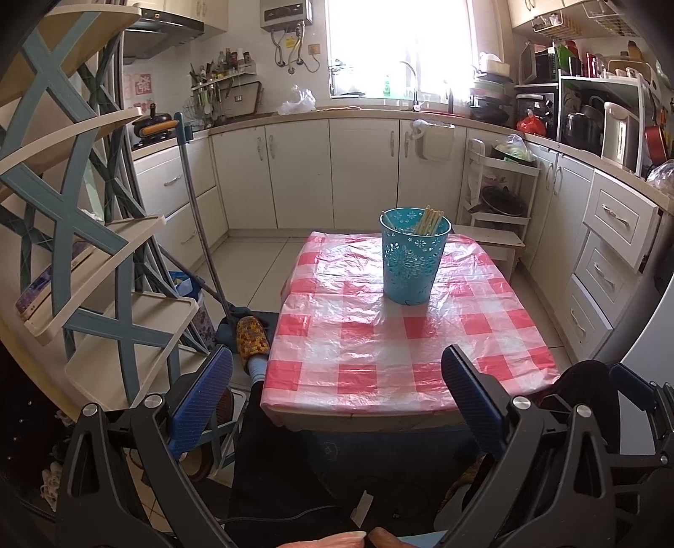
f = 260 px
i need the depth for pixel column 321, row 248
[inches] 26.9 inches
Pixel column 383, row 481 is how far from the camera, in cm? 51.4 centimetres
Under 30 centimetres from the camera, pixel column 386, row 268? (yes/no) no
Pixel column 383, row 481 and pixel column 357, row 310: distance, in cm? 48.6 centimetres
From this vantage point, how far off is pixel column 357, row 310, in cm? 48.8 centimetres
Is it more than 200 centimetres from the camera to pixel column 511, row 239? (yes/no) no
